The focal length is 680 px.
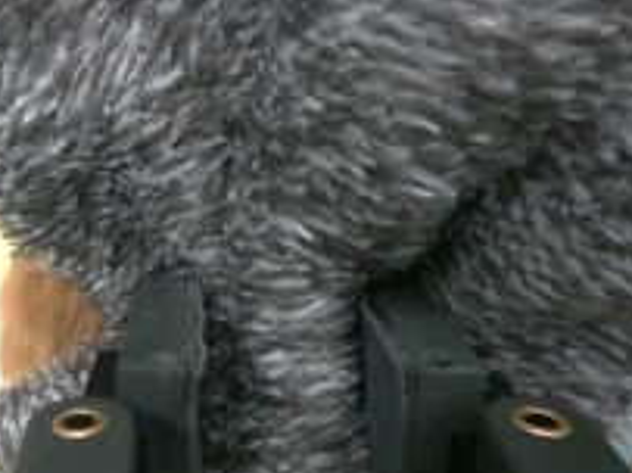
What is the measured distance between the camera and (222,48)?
8.3 cm

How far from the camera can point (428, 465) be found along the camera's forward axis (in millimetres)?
79

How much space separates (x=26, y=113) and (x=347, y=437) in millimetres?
59

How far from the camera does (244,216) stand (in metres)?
0.088

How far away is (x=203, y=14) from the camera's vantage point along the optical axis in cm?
8.2

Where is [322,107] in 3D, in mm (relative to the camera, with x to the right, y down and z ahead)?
(0, -15, 79)

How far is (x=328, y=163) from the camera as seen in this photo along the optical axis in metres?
0.081

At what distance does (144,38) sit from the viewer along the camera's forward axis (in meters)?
0.081

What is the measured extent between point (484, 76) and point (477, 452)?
0.044 metres

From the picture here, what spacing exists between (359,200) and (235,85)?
0.021m

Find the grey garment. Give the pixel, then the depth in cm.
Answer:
(365,85), 8.9 cm

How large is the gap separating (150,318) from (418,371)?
0.107 feet

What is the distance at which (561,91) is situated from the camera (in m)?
0.072

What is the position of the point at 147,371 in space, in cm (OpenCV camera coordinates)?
(-1.9, 1.5, 7.3)

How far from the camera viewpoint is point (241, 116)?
8.6 cm
